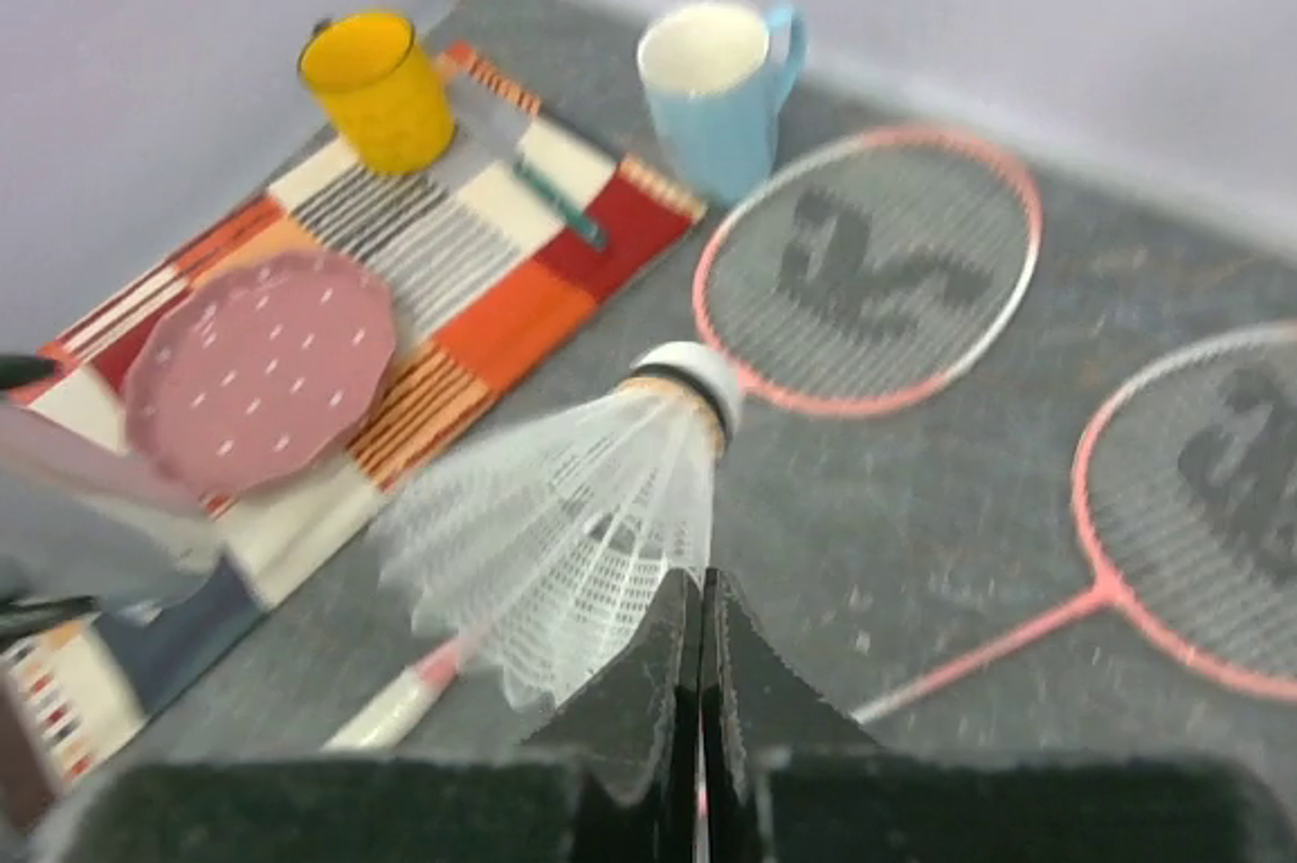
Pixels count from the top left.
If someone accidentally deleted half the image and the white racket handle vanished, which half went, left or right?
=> left
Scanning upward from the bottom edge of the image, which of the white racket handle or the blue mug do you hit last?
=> the blue mug
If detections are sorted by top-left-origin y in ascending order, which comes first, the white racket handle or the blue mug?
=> the blue mug
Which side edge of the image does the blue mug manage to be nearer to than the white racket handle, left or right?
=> right
